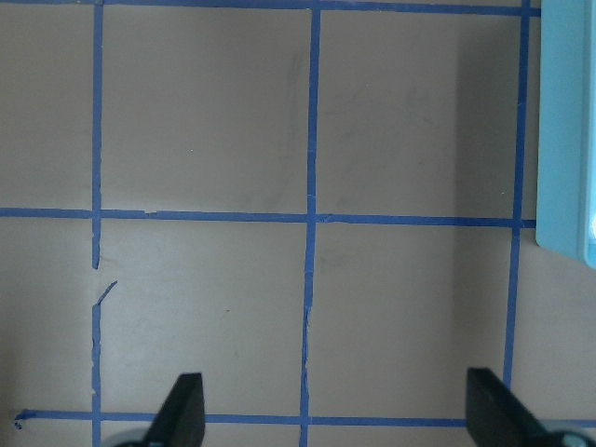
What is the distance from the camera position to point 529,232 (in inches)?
19.82

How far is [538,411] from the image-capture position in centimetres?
51.6

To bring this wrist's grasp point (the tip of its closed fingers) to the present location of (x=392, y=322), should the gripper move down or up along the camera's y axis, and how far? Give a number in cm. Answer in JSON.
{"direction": "down", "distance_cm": 5.9}

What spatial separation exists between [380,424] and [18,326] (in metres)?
0.441

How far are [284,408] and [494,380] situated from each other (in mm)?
423

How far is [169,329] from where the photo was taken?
50.6 centimetres

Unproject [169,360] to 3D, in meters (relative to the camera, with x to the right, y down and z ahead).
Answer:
(-0.154, 0.161, 0.508)

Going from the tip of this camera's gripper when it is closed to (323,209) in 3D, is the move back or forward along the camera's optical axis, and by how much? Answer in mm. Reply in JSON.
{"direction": "forward", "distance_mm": 339}

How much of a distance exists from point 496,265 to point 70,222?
1.628ft

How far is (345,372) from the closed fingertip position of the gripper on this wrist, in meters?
0.372

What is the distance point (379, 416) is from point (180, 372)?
0.793 feet

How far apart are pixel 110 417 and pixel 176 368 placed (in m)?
0.100

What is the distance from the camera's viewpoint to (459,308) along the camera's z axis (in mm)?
508

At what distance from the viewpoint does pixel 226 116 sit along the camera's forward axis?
0.492 m

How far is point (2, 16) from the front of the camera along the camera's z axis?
482 millimetres

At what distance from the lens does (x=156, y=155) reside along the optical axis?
19.44 inches

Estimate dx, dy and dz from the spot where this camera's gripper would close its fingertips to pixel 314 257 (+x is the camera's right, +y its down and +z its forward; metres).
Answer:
(0.005, -0.018, 0.342)

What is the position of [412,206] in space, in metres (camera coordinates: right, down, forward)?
(0.129, -0.020, 0.500)

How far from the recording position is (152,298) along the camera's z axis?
1.652 feet

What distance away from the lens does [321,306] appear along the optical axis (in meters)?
0.506

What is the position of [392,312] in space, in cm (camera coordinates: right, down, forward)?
(10.8, 10.4, 50.7)

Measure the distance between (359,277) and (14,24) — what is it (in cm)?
48.5
